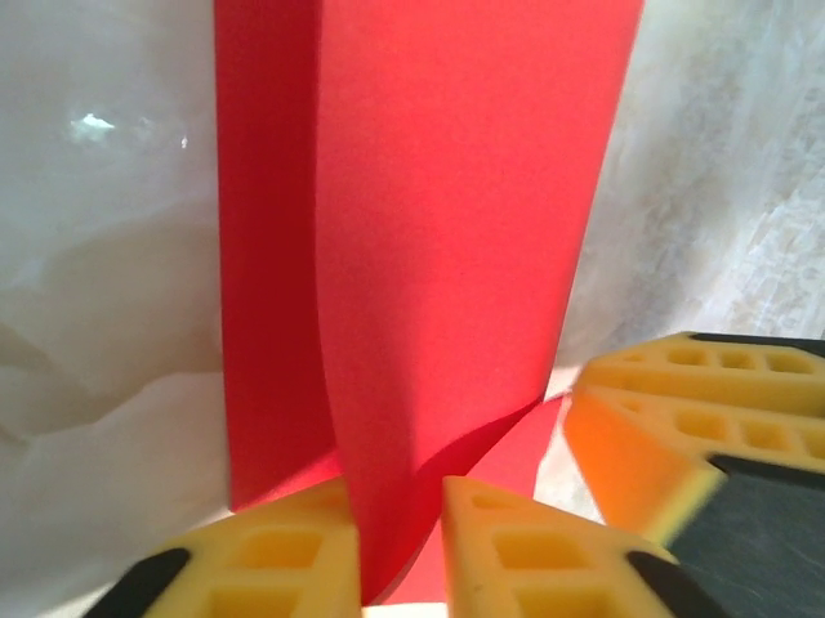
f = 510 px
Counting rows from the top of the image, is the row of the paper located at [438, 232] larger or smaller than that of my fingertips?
smaller

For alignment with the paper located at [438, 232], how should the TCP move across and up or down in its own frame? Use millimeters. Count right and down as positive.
(5, -47)

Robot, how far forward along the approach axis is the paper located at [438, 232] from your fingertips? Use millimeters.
11

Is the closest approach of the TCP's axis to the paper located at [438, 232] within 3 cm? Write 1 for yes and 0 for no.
0

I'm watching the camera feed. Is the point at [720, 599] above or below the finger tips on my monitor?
below

